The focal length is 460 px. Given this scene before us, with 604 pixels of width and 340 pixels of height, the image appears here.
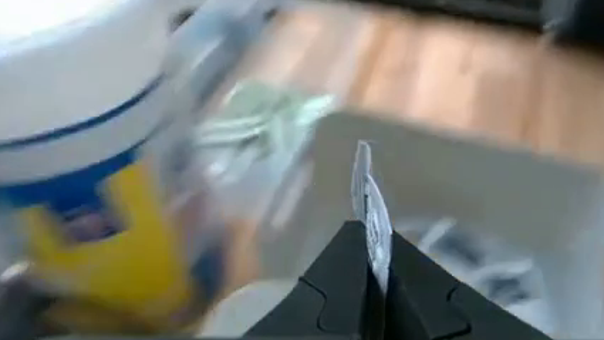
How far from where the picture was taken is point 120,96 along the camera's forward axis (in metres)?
0.162

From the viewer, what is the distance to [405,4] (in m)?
0.558

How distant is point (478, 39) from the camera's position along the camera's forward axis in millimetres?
513

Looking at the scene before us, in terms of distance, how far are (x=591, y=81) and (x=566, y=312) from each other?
0.282 metres

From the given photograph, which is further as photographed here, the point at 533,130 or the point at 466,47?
the point at 466,47

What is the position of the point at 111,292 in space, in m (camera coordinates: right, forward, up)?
(-0.090, 0.222, -0.058)

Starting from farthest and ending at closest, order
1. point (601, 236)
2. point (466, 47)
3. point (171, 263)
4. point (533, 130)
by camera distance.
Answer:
point (466, 47) > point (533, 130) > point (601, 236) > point (171, 263)

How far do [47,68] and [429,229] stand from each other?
10.16 inches

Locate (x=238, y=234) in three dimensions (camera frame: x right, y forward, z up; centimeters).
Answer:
(-4.5, 32.9, -4.5)

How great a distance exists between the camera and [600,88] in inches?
17.61

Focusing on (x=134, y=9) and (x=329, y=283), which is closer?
(x=329, y=283)

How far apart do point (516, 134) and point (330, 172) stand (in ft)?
0.629

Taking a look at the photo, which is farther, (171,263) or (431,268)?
(171,263)

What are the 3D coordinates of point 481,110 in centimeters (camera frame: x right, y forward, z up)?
(17.1, 43.1, 5.7)

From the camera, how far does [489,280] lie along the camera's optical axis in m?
0.300

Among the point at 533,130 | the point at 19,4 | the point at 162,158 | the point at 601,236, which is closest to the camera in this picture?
the point at 19,4

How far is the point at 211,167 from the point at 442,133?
0.185 metres

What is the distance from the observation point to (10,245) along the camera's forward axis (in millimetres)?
197

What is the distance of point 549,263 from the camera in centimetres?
31.0

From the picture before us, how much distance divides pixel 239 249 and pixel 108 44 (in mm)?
193

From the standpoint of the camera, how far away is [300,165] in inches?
11.40

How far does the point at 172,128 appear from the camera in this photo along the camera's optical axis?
0.621ft

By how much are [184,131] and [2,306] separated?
0.494 feet
